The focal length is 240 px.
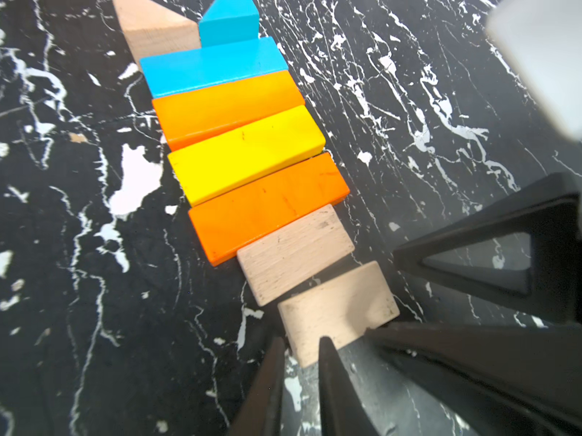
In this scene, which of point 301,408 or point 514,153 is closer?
point 301,408

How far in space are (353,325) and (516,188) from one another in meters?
0.186

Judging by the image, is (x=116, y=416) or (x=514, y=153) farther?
(x=514, y=153)

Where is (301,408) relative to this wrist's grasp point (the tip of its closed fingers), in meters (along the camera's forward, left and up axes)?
(0.027, 0.000, -0.040)

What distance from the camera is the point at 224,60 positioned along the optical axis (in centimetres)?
16.0

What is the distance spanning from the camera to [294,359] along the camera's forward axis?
129mm

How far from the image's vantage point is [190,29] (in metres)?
0.149

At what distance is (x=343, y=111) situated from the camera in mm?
185

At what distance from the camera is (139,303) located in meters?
0.125

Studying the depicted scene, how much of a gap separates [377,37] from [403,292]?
0.698ft

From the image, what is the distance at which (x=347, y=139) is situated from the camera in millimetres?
177

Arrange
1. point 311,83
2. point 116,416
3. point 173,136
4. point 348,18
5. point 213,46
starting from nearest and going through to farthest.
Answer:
point 116,416
point 173,136
point 213,46
point 311,83
point 348,18

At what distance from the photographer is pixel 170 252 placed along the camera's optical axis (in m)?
0.134

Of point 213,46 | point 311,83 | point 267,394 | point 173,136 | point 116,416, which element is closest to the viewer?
point 267,394

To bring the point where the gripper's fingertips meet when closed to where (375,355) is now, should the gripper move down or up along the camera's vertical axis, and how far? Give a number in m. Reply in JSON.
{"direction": "down", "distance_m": 0.023}

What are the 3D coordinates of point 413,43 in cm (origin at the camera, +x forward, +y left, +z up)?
(22.6, -11.9, 15.8)

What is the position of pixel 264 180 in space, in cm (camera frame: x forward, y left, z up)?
(14.1, 1.5, 2.0)

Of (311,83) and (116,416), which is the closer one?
(116,416)

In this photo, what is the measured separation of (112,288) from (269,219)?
8.2 cm

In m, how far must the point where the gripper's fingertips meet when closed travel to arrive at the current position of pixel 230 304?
0.051

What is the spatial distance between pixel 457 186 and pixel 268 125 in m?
0.150

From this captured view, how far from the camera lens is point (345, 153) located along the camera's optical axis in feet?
0.569

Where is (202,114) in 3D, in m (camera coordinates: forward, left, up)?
(0.146, 0.052, 0.058)

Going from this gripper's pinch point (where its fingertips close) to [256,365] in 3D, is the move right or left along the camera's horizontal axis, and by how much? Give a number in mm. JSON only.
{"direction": "left", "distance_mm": 22}

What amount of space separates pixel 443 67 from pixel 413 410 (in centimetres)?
26.3

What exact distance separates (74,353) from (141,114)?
4.86 inches

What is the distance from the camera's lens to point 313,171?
0.486 feet
